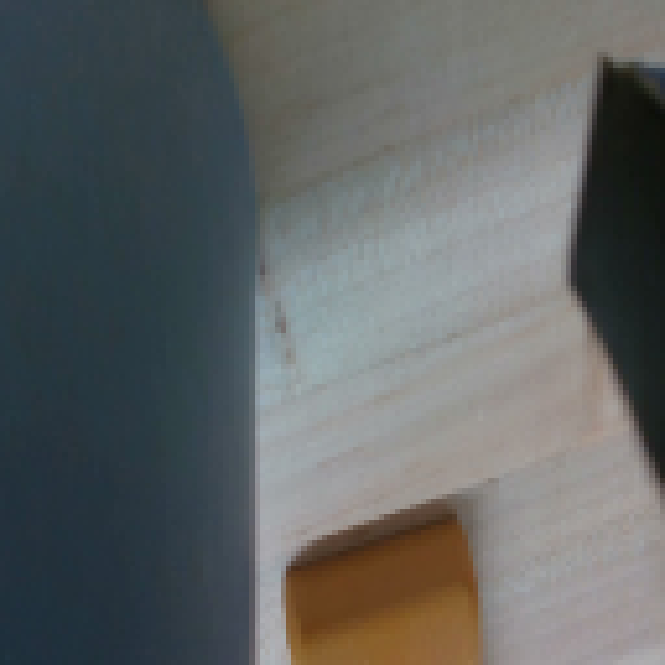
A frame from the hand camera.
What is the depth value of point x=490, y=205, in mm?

122

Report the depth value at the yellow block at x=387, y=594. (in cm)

14.8

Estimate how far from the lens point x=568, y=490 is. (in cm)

16.1

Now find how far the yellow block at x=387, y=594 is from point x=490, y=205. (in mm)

71

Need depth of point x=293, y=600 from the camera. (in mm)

152

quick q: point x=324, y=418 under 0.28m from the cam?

yes

